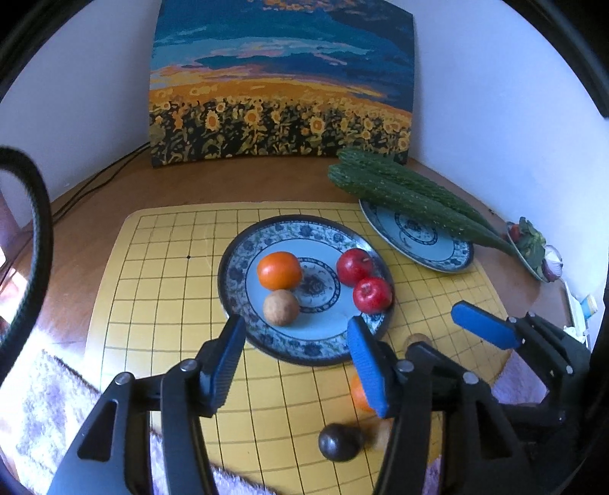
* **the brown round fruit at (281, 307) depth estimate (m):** 0.155
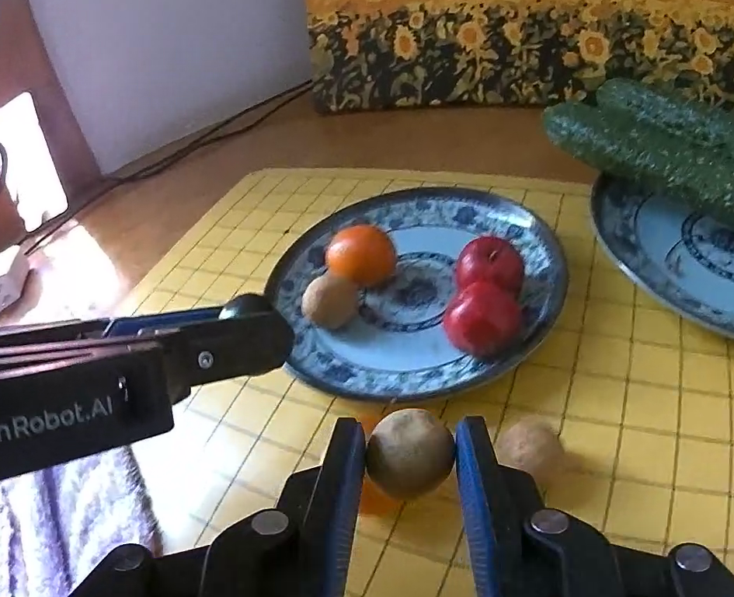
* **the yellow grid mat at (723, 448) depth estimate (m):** 0.138
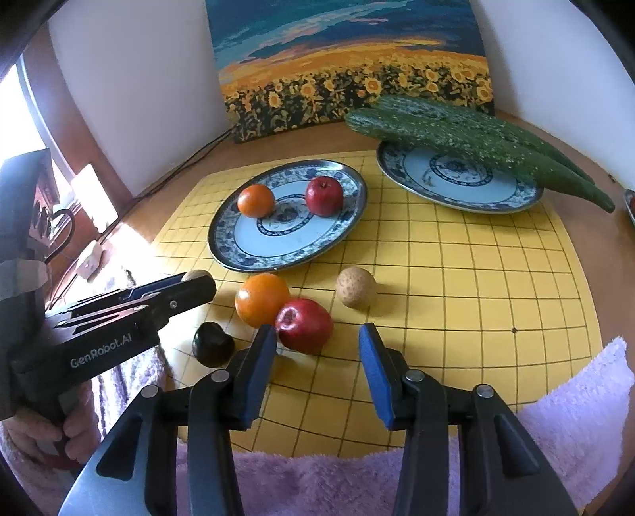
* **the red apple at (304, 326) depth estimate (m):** 0.120
